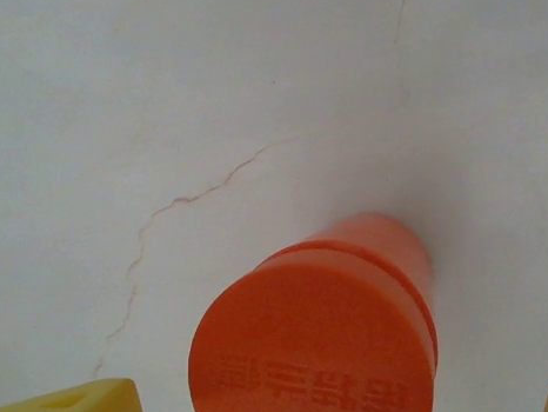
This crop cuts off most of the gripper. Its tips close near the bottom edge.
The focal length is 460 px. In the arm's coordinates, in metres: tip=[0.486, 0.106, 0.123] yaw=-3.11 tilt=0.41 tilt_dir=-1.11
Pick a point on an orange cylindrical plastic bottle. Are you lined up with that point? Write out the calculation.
Orange cylindrical plastic bottle: pixel (312, 360)
Going straight down, the gripper lands at: (341, 403)
Error right in the picture ≈ -0.005 m
Error up in the picture ≈ 0.010 m
Picture right, in the arm's axes = (cos(yaw), sin(yaw)) = (cos(-3.11), sin(-3.11)) = (-1.000, -0.032)
Picture up, in the arm's axes = (-sin(yaw), cos(yaw)) = (0.032, -1.000)
Move = error right · picture right + error up · picture up = -0.005 · (-1.000, -0.032) + 0.010 · (0.032, -1.000) = (0.005, -0.010) m
Goal = tip + move = (0.486, 0.106) + (0.005, -0.010) = (0.491, 0.096) m
Length of the move = √(0.005² + (-0.010)²) = 0.011 m
Lined up (within 0.02 m)? 0.011 < 0.02, so yes
